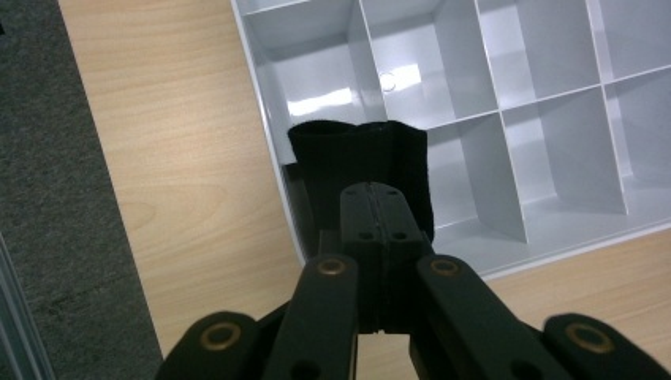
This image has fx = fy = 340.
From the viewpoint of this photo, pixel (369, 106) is 8.6 inches away.
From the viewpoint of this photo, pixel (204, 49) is 8.9 inches away.
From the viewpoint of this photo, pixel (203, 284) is 9.3 inches away.
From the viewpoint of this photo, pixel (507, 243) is 7.8 inches away.
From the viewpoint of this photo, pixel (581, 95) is 8.0 inches away.
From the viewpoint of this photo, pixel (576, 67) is 8.0 inches away.
